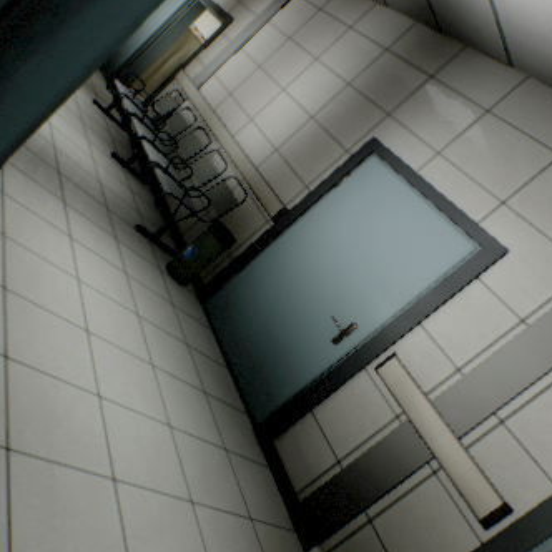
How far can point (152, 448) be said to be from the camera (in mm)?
2706

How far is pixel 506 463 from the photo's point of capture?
110 inches

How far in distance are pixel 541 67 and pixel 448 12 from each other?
1.11m

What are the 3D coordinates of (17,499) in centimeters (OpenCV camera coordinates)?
(-89, 78, 184)

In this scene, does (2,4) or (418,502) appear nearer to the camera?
(2,4)

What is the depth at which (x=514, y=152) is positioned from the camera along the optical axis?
3.87 m

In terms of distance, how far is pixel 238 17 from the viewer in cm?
789

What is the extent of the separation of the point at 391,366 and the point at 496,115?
218cm

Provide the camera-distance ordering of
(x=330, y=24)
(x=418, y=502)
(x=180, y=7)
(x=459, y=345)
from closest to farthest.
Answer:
(x=418, y=502) < (x=459, y=345) < (x=330, y=24) < (x=180, y=7)

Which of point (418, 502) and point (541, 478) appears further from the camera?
point (418, 502)

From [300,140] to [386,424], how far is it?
10.5ft

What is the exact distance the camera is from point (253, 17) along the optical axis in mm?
7606

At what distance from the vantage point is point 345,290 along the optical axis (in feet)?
13.4

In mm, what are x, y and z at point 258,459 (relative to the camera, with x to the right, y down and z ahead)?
(-114, 1284, 3604)

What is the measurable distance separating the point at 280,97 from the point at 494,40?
8.32 feet

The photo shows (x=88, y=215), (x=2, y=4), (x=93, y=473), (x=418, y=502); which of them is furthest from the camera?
(x=88, y=215)

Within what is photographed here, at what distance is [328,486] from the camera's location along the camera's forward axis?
331 centimetres

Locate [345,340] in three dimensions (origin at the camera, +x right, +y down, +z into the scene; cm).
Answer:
(51, 48, 385)

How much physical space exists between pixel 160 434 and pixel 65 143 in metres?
3.42

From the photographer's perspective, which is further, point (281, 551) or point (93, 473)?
point (281, 551)

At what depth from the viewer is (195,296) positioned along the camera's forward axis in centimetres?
507

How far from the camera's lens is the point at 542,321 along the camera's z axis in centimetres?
306

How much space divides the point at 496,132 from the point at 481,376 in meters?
2.00
